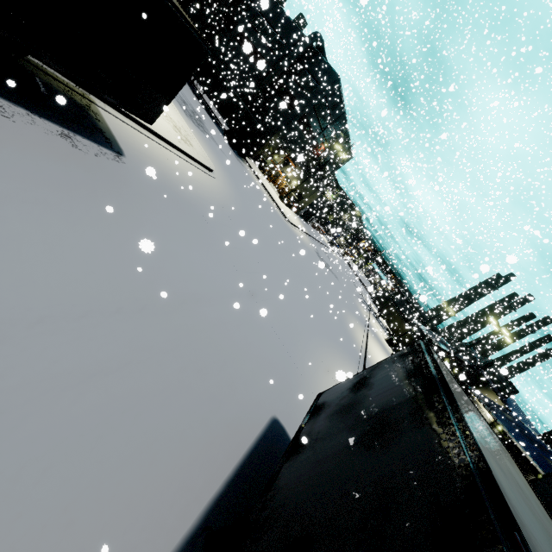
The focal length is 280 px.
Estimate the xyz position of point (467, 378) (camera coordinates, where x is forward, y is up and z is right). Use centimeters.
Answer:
(3797, -1406, 2640)

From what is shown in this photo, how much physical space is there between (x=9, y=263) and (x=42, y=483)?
306 centimetres

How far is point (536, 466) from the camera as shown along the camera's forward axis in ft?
68.9

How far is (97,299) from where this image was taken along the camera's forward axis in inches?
198

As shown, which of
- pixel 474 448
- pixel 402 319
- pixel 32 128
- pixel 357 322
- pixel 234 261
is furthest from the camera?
pixel 402 319

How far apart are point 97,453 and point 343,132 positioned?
5330 cm

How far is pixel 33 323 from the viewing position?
3.91 m

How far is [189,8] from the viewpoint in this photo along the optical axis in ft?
139

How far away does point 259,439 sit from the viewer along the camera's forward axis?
6305mm

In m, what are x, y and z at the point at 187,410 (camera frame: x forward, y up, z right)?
(5.19, -2.52, -1.66)

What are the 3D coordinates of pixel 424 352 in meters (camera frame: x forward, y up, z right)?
(5.10, -1.41, 2.75)

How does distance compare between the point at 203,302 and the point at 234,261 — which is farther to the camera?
the point at 234,261

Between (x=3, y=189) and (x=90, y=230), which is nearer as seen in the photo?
(x=3, y=189)

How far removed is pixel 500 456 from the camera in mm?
3656

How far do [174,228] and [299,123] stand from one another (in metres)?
36.3

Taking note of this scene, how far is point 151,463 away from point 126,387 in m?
1.19

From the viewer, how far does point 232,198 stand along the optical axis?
17.6m

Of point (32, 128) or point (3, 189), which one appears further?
point (32, 128)

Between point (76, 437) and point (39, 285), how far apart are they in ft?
7.79

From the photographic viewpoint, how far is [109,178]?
7.70 meters

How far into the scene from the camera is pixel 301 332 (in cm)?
1312

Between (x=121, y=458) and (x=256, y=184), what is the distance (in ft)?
96.3

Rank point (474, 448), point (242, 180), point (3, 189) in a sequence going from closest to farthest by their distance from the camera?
point (474, 448) → point (3, 189) → point (242, 180)
